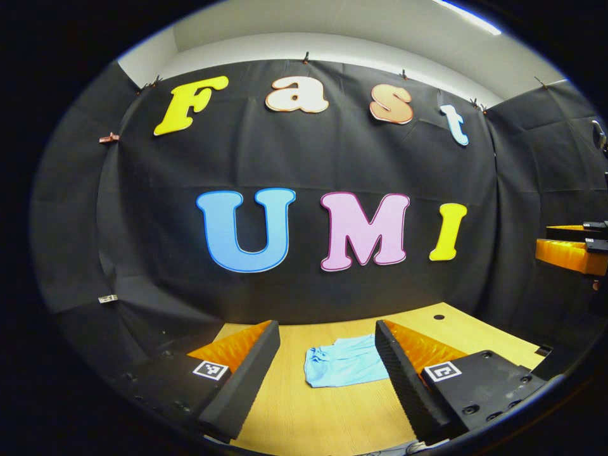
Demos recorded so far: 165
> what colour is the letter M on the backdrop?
Light pink-purple
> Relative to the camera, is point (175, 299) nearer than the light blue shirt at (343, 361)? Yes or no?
no
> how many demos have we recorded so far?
165 demos
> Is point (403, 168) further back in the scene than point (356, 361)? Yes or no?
yes
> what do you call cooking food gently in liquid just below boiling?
Simmering
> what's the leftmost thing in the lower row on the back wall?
A big letter U
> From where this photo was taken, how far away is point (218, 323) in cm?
about 75.8 cm
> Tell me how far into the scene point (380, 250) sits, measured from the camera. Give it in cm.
about 72.1 cm
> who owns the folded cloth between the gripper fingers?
I can't tell who owns it from the photo.
